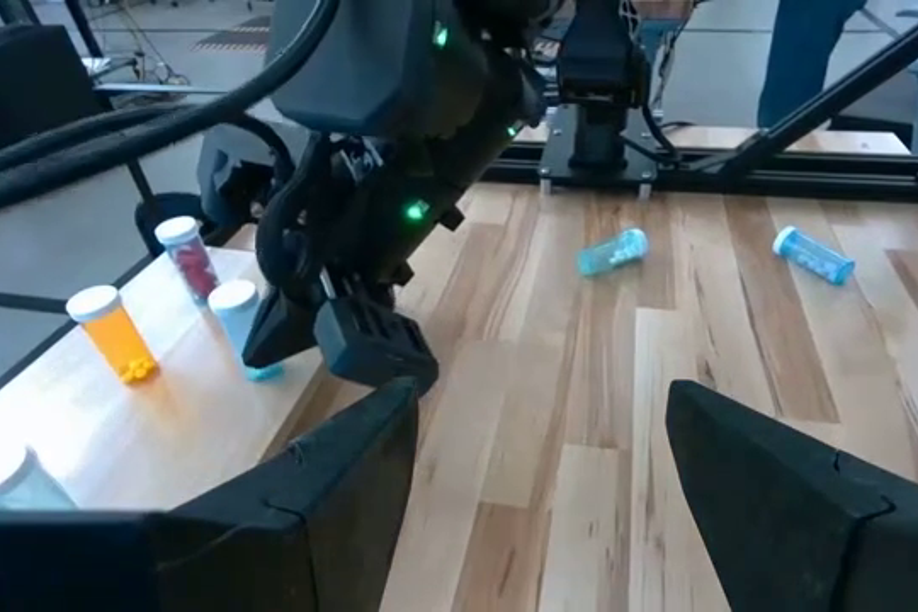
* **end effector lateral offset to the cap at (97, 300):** left 9.7 in
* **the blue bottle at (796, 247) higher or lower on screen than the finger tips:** higher
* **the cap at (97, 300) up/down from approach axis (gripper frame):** down 1.8 in
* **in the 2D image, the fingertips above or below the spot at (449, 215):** below
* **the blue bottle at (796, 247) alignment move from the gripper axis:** right 9.6 in, down 2.2 in
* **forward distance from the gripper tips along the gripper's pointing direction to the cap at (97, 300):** 7.9 in
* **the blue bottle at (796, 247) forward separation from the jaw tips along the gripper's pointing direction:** 14.7 in
